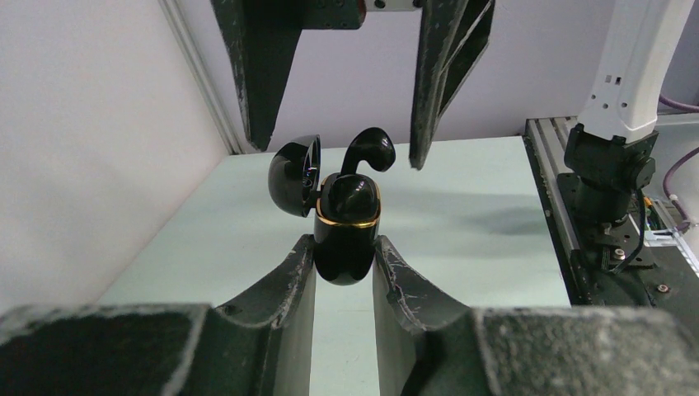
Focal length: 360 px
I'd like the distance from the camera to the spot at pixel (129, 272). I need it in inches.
24.6 inches.
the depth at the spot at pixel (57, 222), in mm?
542 millimetres.
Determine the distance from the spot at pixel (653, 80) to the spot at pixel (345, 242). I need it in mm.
418 millimetres.
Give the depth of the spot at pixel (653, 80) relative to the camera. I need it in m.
0.361 metres.
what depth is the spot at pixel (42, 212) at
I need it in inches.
20.6 inches.
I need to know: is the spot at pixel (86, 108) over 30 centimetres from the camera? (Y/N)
Y.
